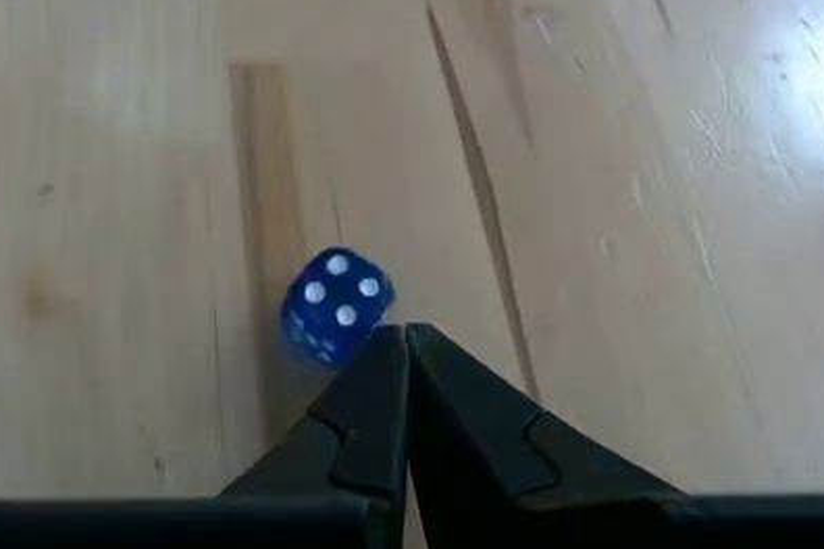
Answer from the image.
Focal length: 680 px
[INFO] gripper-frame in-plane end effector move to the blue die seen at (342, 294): Left by 12 mm, up by 13 mm.
